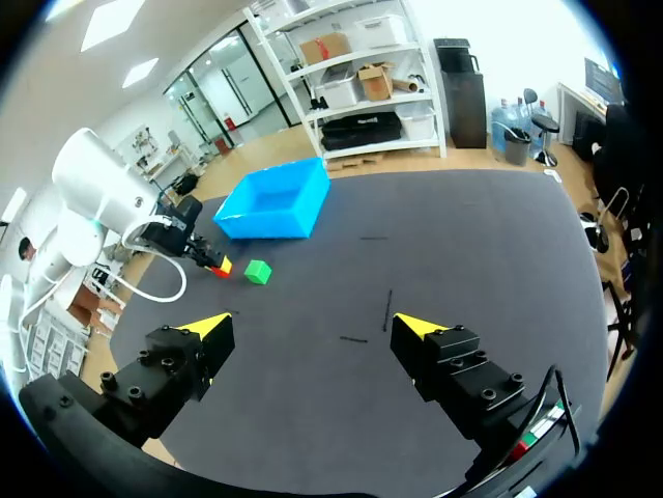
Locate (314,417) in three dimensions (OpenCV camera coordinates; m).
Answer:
(-0.007, 0.208, 0.199)

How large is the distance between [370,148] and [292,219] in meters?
1.612

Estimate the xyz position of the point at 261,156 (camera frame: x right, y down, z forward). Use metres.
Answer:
(-0.843, -1.238, 2.929)

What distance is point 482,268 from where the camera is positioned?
236mm

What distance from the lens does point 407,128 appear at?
147.6 centimetres

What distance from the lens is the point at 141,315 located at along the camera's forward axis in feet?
1.505

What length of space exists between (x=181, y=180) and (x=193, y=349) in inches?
178.16

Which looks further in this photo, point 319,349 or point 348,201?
point 348,201

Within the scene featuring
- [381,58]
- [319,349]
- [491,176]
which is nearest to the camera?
[319,349]

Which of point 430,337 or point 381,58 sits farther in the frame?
point 381,58

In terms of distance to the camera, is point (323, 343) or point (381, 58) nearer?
point (323, 343)

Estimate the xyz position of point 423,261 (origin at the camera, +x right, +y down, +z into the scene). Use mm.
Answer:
(145, 28, 284)

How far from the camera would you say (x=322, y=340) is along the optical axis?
0.267 meters

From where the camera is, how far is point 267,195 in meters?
0.561

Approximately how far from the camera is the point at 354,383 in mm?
214

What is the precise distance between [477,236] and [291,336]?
1.017 feet

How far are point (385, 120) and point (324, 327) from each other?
1879mm

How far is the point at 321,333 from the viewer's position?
27.5 cm

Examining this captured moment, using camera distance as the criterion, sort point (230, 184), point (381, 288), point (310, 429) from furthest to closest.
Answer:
point (230, 184) > point (381, 288) > point (310, 429)

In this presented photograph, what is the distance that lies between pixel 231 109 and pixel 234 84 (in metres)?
0.523

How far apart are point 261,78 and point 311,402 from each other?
159.69 inches

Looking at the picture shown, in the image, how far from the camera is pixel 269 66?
2632 mm

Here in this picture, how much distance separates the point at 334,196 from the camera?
1.505 ft
